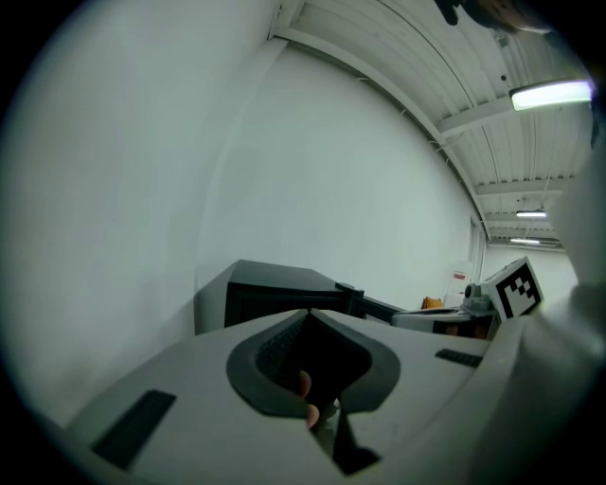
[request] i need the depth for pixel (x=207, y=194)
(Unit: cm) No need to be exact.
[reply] It's roughly 52 cm from the lens.
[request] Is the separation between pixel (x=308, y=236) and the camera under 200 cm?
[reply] yep
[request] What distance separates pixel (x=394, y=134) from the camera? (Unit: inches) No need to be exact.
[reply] Roughly 39 in.
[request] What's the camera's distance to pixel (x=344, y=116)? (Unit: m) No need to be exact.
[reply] 0.80 m or so.
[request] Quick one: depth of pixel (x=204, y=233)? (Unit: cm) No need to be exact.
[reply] The camera is 56 cm from pixel (x=204, y=233).
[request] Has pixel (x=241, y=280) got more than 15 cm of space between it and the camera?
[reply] yep
